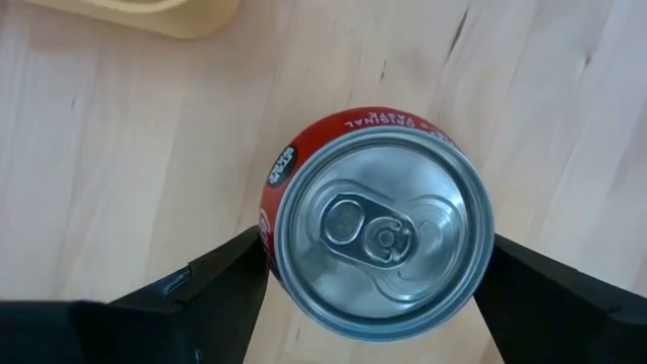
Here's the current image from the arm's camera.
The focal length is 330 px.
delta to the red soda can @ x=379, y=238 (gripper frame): 0.4 centimeters to the right; 1.3 centimeters up; 2.0 centimeters back.
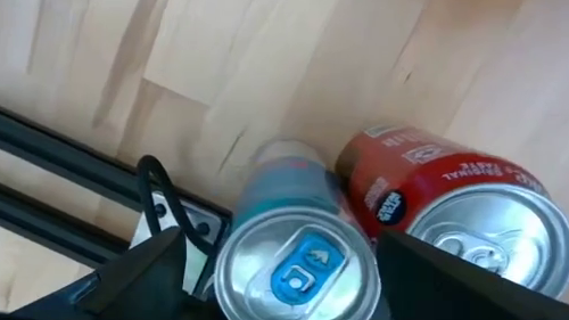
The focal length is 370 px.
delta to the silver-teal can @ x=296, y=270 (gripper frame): 0.9 centimeters to the right; 1.2 centimeters down; 0.5 centimeters forward.
